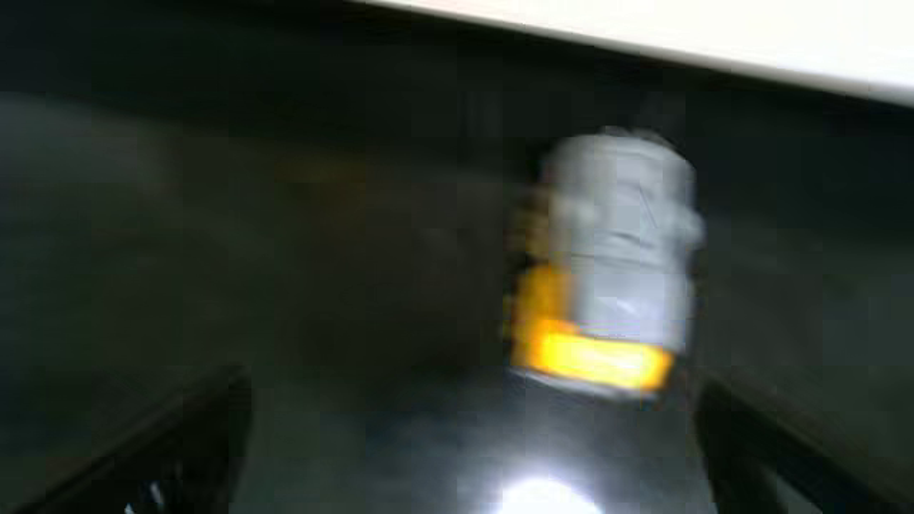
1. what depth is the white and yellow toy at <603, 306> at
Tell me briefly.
The range from the camera to the white and yellow toy at <603, 306> is 17.0cm.
